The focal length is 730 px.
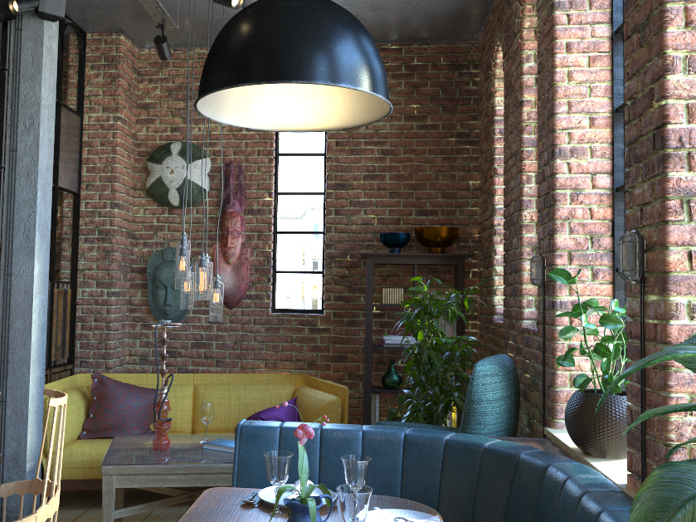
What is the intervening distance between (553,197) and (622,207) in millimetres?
282

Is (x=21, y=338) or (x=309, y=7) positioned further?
(x=21, y=338)

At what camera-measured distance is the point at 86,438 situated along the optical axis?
4.71m

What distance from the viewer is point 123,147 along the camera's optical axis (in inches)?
213

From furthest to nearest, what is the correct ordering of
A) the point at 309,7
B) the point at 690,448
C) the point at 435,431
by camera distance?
the point at 435,431 → the point at 690,448 → the point at 309,7

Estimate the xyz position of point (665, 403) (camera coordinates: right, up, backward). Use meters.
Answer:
(0.83, -0.37, -2.01)

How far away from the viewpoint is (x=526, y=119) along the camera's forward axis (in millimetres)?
3988

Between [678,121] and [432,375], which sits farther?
[432,375]

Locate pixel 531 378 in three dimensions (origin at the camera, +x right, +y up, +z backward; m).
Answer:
(0.89, -0.57, -3.67)

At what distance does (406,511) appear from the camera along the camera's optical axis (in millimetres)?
2384

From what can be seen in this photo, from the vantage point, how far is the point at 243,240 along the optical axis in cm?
558

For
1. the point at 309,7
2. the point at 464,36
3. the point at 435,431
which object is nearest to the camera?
the point at 309,7

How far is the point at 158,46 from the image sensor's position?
15.7 feet

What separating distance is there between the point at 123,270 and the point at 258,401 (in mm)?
1436

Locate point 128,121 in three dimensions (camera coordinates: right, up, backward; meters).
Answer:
(-1.70, 1.08, -5.52)

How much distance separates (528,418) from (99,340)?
3144 millimetres

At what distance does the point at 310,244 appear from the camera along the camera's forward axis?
5.74 meters

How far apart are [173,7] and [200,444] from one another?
293 cm

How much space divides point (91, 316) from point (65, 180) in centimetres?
102

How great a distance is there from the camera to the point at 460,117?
5.61 metres

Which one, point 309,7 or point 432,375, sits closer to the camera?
point 309,7

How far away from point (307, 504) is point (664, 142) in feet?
4.45

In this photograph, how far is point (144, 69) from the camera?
18.8 feet
